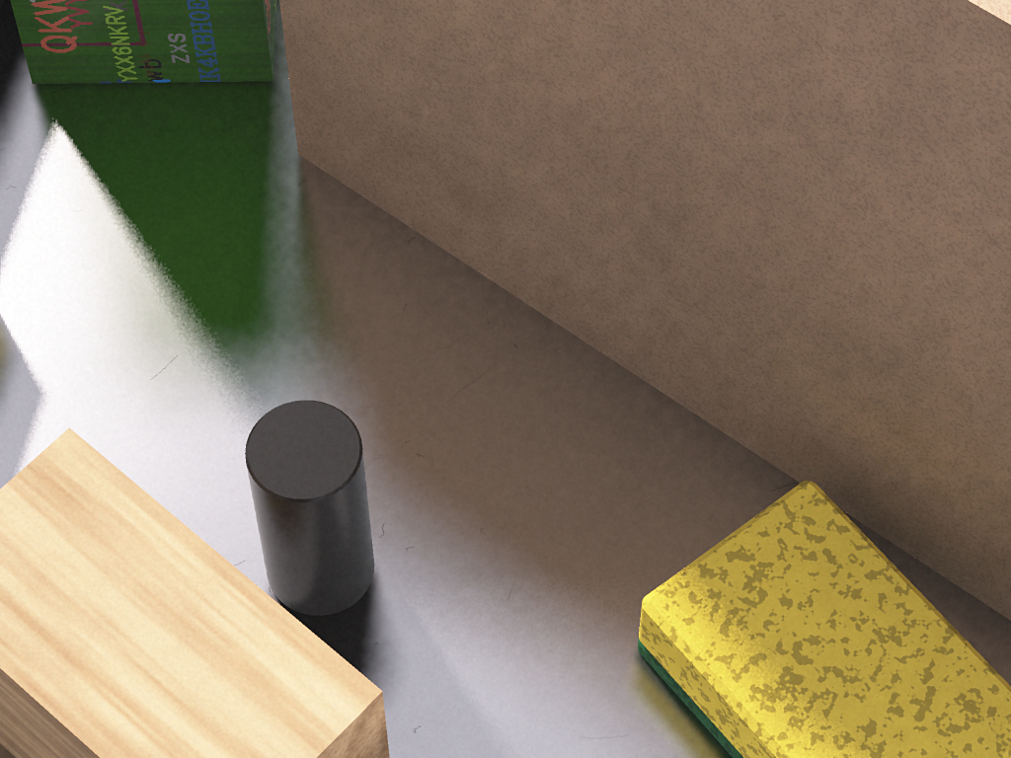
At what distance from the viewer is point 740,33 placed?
57.2 cm

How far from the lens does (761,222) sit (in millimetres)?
624

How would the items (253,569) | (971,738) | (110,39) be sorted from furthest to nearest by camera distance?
(110,39) > (253,569) > (971,738)

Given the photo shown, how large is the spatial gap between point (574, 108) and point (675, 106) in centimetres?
3.9

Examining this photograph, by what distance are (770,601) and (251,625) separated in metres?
0.14

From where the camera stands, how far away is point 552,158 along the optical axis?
2.189 ft

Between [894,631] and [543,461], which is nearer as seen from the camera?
[894,631]

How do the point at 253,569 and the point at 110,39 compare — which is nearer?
the point at 253,569

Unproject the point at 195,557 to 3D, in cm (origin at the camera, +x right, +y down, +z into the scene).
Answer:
(-7.3, 4.2, 61.2)

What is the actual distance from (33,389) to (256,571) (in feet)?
0.28

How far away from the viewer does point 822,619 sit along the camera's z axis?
65.5cm

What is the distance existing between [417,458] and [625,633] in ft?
0.25

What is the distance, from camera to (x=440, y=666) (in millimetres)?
680

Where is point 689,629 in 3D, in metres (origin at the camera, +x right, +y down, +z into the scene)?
(0.046, 0.063, 0.654)

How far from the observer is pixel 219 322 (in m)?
0.73

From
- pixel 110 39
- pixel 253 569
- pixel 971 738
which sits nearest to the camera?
pixel 971 738

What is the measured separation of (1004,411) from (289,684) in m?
0.18

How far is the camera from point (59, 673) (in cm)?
59.7

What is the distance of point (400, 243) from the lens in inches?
29.43

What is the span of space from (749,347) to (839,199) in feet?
0.28

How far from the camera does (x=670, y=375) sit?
2.335 ft

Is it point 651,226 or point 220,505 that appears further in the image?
point 220,505

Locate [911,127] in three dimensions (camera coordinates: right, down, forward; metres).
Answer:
(0.087, -0.054, 0.556)
